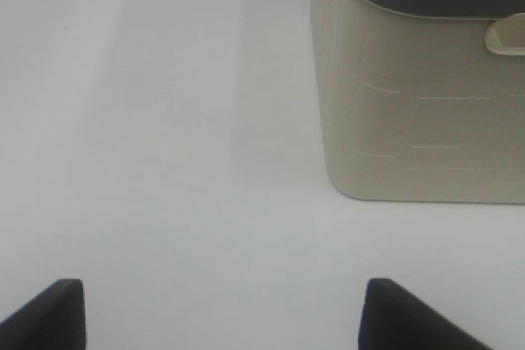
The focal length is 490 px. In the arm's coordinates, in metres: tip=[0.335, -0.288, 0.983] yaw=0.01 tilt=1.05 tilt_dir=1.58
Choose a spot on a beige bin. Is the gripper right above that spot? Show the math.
Beige bin: at (429, 95)
Spot straight below the gripper: below the picture
Offset right in the picture ≈ 0.145 m
Offset up in the picture ≈ 0.207 m
Picture right, in the arm's axes = (cos(yaw), sin(yaw)) = (cos(0.01), sin(0.01)) = (1.000, 0.010)
Picture up, in the arm's axes = (-sin(yaw), cos(yaw)) = (-0.010, 1.000)
Move = offset right × picture right + offset up × picture up = 0.145 × (1.000, 0.010) + 0.207 × (-0.010, 1.000) = (0.143, 0.208) m
Target = tip + move = (0.335, -0.288) + (0.143, 0.208) = (0.478, -0.080) m
Distance to move = √(0.143² + 0.208²) = 0.252 m
Lined up (within 0.02 m)? 0.252 ≥ 0.02, so no
